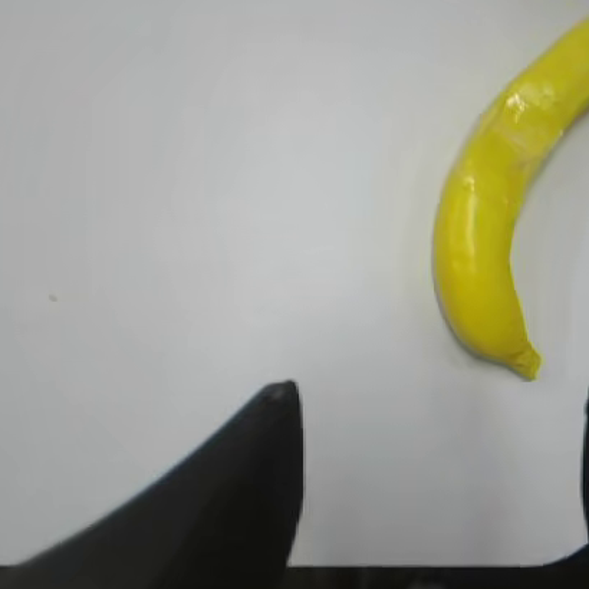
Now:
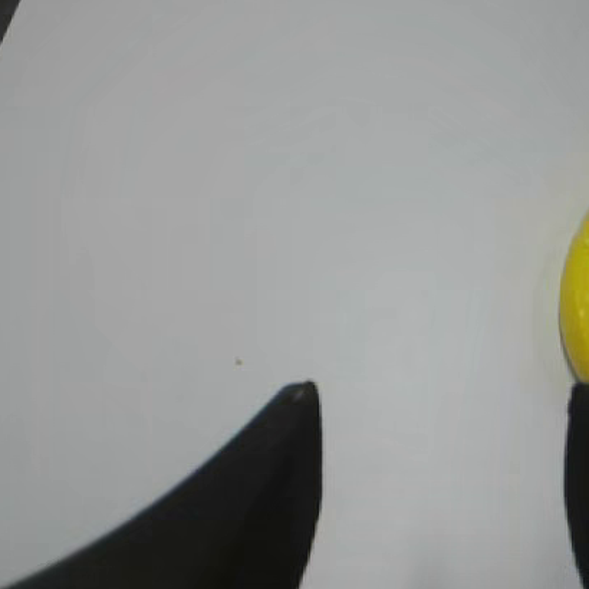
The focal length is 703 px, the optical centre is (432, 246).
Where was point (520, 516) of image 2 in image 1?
[386, 458]
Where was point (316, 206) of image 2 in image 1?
[154, 111]
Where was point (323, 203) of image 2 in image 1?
[162, 107]
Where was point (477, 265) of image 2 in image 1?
[346, 189]
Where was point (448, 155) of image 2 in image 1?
[314, 50]
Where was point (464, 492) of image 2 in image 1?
[330, 437]
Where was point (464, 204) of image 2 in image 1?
[332, 114]
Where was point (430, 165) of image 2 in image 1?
[291, 62]
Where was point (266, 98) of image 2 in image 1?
out of view
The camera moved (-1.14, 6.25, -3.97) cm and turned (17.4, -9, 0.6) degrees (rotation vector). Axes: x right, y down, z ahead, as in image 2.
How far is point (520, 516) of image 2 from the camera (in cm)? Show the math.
Same point in image 1: (386, 458)
Lens distortion: small
Without the rotation = (386, 458) rotated by (-17.4, 9, -0.6) degrees = (503, 725)
Disparity in y = 725 - 516 = 209 px
Pixels from centre = 725 - 246 = 479 px
Depth = (focal length · move down - pixels from centre · move ahead) / disparity = (703 · 6.25 - 479 · (-3.97)) / 209 = (4393.75 - (-1901.63)) / 209 = 6295.38 / 209 = 30.1 cm
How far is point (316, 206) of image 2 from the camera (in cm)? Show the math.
Same point in image 1: (154, 111)
Lens distortion: small
Without the rotation = (154, 111) rotated by (-17.4, 9, -0.6) degrees = (278, 330)
Disparity in y = 330 - 206 = 124 px
Pixels from centre = 330 - 246 = 84 px
Depth = (focal length · move down - pixels from centre · move ahead) / disparity = (703 · 6.25 - 84 · (-3.97)) / 124 = (4393.75 - (-333.48)) / 124 = 4727.23 / 124 = 38.1 cm
